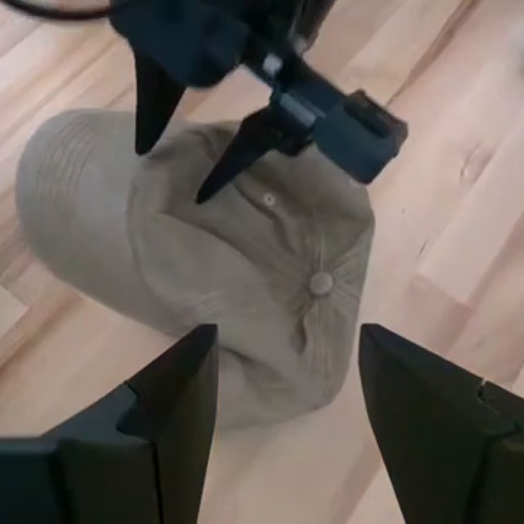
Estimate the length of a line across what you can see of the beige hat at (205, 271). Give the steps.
Actual size ≈ 21.3 cm
Edges: (30, 242), (358, 298)
Apparent size = √((358 − 30)² + (298 − 242)²) = 333 px
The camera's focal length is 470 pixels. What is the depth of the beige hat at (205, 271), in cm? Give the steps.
Depth = focal length × actual size ÷ apparent size = 470 × 21.3 ÷ 333 = 30.1 cm
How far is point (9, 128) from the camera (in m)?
0.34
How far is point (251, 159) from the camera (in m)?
0.24
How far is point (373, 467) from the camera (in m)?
0.29
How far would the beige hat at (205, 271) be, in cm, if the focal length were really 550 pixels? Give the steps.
Depth = focal length × actual size ÷ apparent size = 550 × 21.3 ÷ 333 = 35.2 cm
